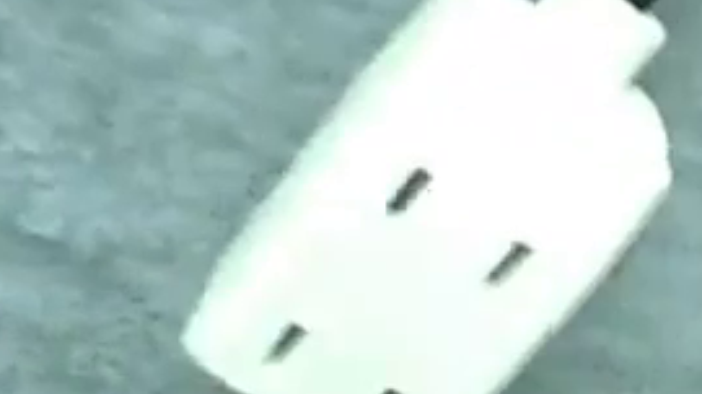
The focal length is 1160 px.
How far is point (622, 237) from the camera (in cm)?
11.7
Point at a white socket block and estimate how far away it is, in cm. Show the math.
Position in the image: (446, 219)
Edge pixels: (329, 112), (576, 310)
Size in pixels = √((576 − 329)² + (310 − 112)²) = 317 px
Real size ≈ 3.2 cm
Distance = focal length × real size ÷ size in pixels = 1160 × 3.2 ÷ 317 = 11.7 cm
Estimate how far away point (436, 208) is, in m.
0.114
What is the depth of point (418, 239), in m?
0.115
